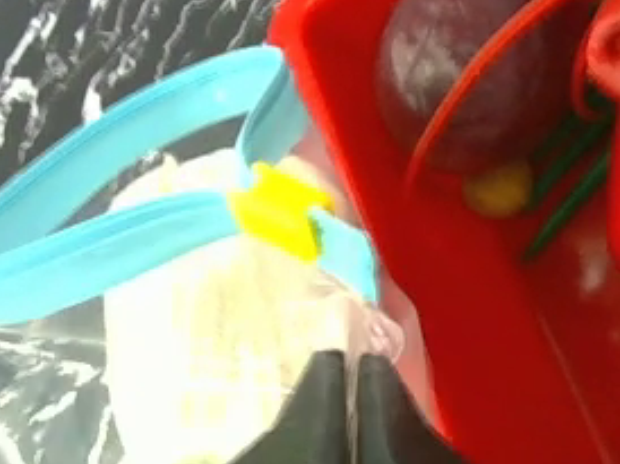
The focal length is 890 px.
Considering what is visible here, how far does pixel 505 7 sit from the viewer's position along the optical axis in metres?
0.224

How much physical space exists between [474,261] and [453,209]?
17 mm

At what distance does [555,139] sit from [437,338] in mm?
80

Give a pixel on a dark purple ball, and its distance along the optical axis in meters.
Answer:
(455, 44), 0.227 meters

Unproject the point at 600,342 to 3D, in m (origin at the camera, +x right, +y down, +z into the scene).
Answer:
(0.084, 0.032, 0.250)

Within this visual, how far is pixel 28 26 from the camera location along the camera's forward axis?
53.7 cm

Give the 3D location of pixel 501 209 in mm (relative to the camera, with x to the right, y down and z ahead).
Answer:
(59, -7, 269)

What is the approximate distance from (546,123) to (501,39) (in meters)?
0.042

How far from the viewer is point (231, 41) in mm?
408

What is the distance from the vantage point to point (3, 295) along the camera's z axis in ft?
0.531

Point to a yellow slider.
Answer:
(277, 207)

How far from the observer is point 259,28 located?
397mm

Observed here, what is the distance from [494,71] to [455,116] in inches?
0.59

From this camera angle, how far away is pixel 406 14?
0.240 metres

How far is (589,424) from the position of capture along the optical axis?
245 mm

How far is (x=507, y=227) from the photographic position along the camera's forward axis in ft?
0.900
